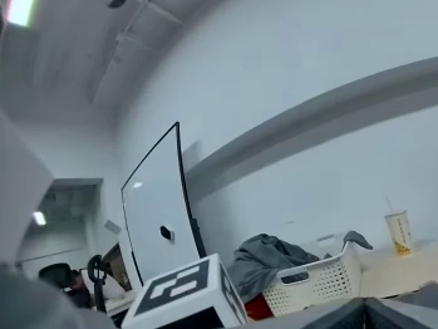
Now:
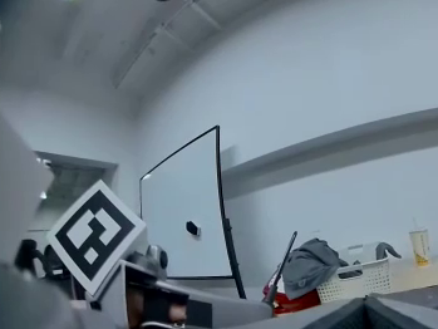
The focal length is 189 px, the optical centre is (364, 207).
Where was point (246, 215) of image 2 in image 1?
[220, 212]
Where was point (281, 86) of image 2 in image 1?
[239, 68]
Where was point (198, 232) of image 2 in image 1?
[172, 236]
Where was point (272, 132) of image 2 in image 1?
[232, 119]
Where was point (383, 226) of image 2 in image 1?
[356, 211]
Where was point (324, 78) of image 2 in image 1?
[281, 51]
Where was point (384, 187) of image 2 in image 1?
[359, 165]
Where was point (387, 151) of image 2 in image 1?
[358, 123]
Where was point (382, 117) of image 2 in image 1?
[345, 83]
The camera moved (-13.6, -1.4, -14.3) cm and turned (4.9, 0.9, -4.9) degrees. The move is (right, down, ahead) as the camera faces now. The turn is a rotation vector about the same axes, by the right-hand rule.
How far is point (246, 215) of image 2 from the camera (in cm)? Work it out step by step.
Match in image 1: (220, 212)
Lens distortion: too large to triangulate
Depth by eye ≈ 118.1 cm
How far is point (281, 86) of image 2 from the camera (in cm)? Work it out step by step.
Match in image 1: (239, 68)
Lens distortion: too large to triangulate
Depth by eye ≈ 100.3 cm
